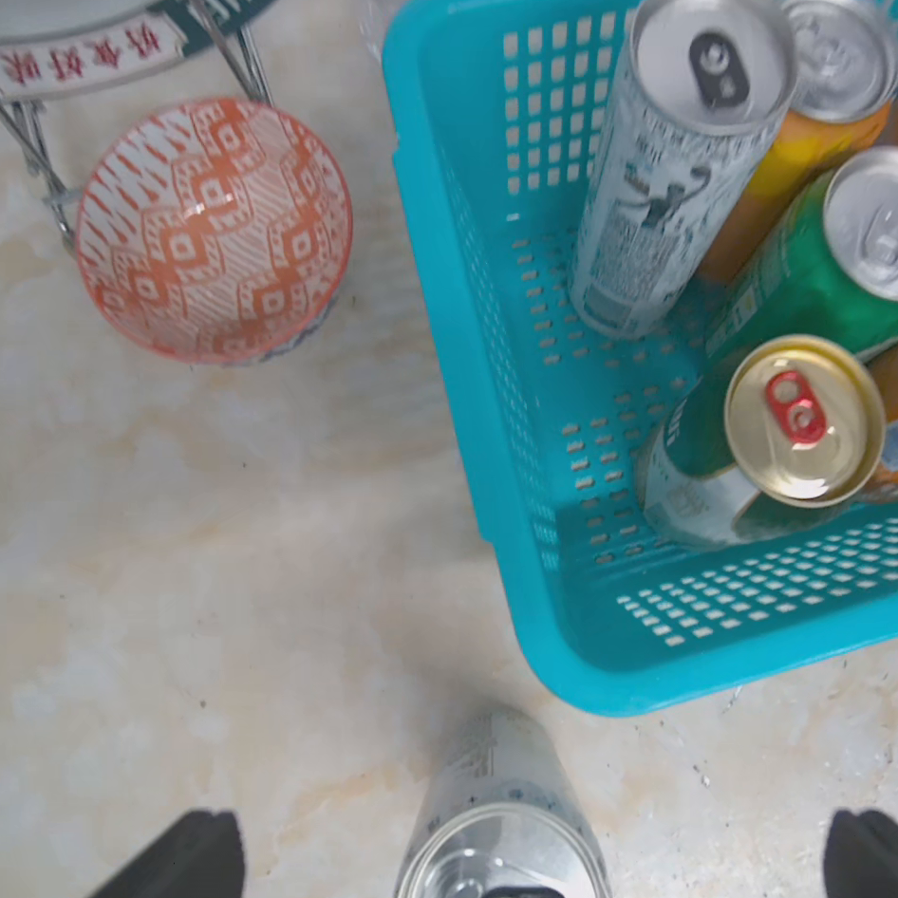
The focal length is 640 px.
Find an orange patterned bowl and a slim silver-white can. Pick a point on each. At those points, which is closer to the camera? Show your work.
Orange patterned bowl: at (217, 206), depth ≈ 31.5 cm
Slim silver-white can: at (704, 71), depth ≈ 19.7 cm
Compare the depths: 19.7 < 31.5
Closer to the camera: slim silver-white can
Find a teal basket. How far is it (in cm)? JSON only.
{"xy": [647, 626], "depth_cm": 24.6}
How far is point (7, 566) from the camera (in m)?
0.297
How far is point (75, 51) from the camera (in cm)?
29.0
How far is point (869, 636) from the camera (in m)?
0.210
